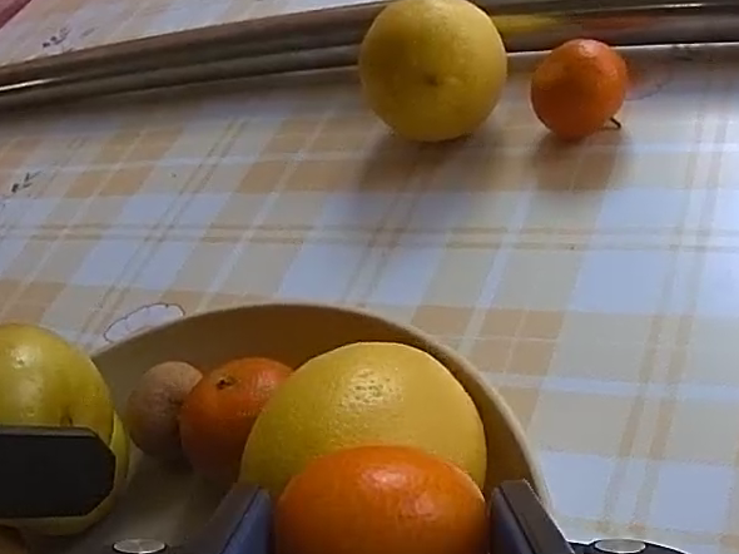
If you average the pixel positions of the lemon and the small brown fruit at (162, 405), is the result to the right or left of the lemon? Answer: left
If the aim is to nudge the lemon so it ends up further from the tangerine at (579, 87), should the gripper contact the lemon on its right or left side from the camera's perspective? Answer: right
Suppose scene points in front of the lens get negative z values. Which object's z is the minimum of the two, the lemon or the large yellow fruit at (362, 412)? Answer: the lemon
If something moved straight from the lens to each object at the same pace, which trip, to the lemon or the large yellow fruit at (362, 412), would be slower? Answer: the lemon
